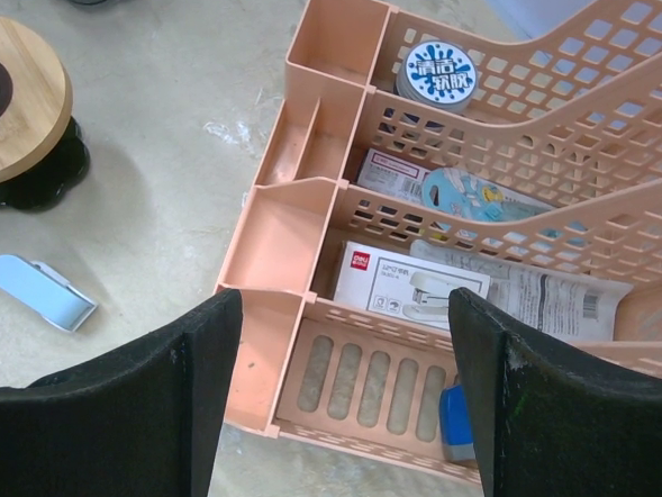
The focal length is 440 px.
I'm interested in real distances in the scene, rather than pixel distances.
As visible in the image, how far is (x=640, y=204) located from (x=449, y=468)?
200 millimetres

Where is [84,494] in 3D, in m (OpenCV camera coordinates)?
(-0.037, 0.037, 0.067)

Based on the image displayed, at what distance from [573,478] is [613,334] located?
1.121 ft

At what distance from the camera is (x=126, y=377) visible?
0.078 meters

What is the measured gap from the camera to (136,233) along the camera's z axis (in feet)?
1.184

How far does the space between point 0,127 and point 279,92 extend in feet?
0.720

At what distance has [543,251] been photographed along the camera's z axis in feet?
1.020

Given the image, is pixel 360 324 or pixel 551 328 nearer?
pixel 360 324

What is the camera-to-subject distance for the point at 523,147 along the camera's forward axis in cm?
33.5

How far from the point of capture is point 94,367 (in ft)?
0.278

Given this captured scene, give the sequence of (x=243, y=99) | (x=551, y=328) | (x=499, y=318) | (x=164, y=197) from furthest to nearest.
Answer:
1. (x=243, y=99)
2. (x=164, y=197)
3. (x=551, y=328)
4. (x=499, y=318)

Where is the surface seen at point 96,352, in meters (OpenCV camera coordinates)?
(-0.175, 0.077, 0.332)

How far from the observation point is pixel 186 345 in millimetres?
101

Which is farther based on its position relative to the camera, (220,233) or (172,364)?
(220,233)

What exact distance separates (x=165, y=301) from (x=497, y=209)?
0.277m

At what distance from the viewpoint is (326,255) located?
36.6cm

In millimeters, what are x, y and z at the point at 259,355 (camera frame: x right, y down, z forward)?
(-55, 83, 342)

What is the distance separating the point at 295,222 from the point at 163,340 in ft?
0.839

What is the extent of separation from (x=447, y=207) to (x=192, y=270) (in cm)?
21.3

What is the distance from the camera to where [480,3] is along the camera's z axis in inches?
18.78

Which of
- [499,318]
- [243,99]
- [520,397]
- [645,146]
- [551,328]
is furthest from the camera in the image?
[243,99]

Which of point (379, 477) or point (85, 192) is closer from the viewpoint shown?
point (379, 477)

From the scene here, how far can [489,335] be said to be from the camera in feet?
0.350
